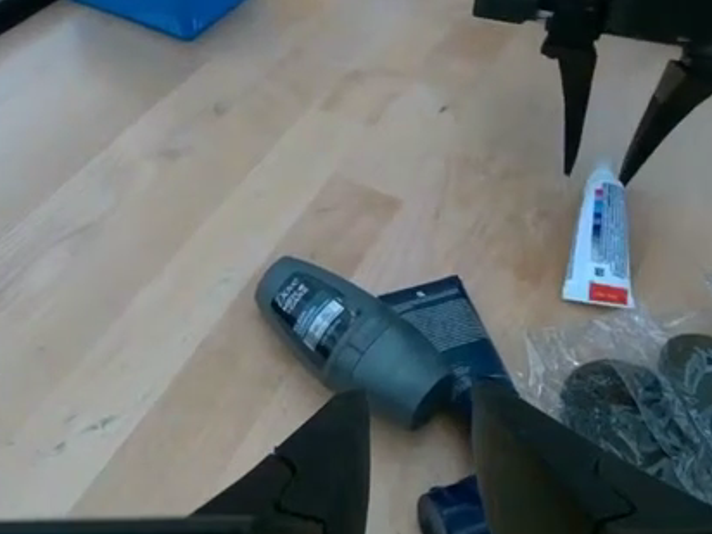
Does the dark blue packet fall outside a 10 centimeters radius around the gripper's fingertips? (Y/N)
Y.
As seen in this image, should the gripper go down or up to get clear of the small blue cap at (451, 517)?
Up.
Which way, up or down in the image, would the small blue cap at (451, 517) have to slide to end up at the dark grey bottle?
Up.
